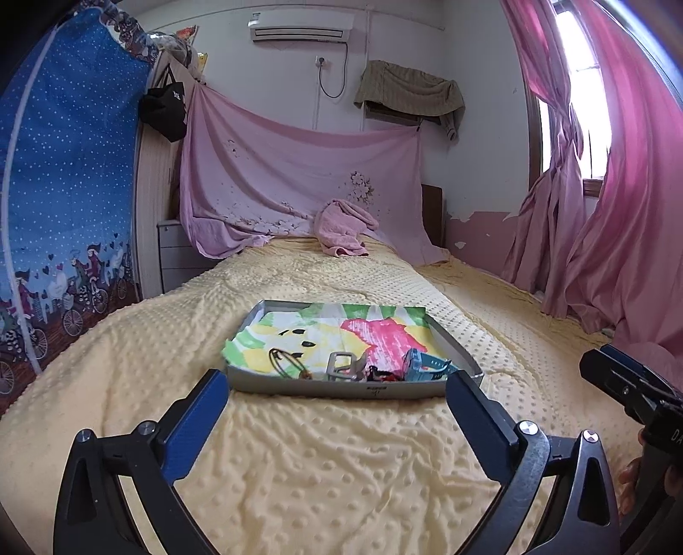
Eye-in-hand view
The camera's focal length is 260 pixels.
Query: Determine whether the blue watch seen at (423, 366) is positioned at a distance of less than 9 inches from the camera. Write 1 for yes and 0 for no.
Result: 0
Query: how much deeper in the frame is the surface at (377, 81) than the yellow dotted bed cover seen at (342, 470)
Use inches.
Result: 46.6 inches.
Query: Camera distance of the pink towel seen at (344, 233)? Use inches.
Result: 51.6 inches.
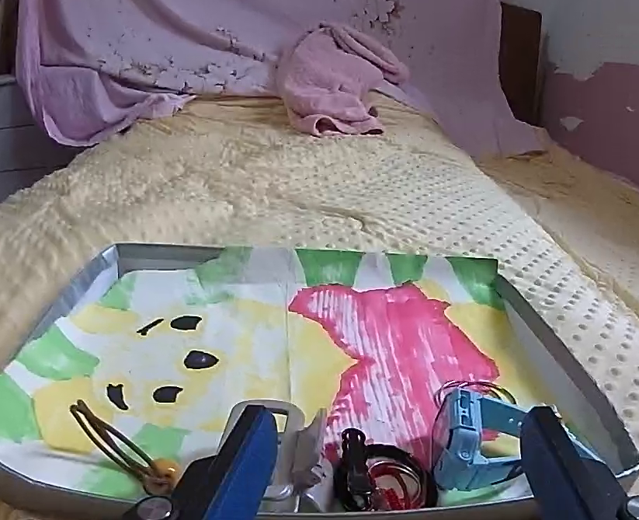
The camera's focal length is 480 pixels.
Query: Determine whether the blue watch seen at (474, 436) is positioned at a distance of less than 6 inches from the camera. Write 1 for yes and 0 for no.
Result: 0
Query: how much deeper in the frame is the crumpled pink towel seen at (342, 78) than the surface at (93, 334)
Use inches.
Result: 33.1 inches.
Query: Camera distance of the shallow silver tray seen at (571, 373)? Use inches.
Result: 11.4 inches.
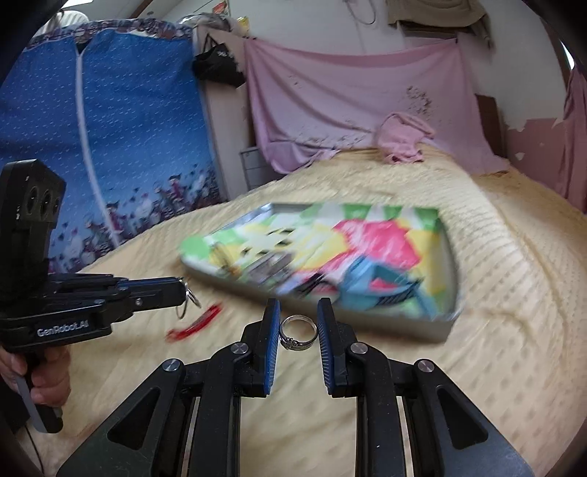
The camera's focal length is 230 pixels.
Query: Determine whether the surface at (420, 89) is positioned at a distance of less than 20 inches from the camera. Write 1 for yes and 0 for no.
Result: 0
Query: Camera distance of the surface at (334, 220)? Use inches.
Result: 16.0 inches.
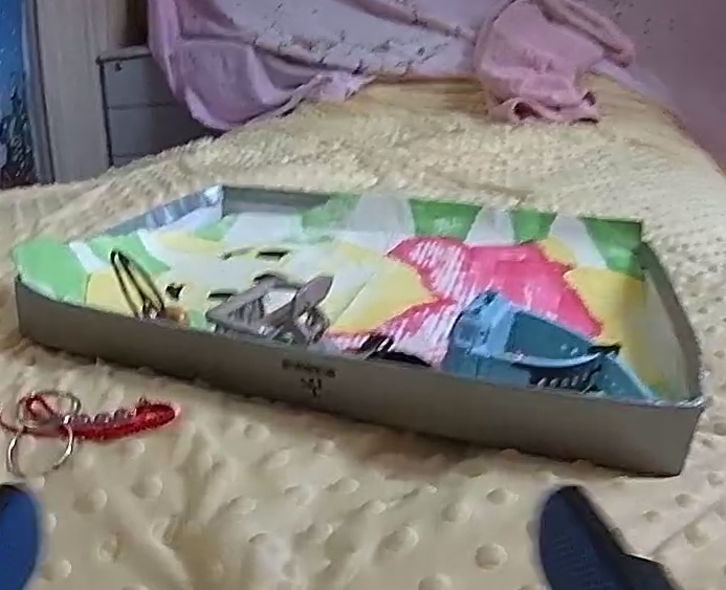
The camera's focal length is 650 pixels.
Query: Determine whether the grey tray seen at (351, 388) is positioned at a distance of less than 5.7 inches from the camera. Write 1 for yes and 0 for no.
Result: 0
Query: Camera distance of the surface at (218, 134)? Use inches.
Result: 57.0 inches.
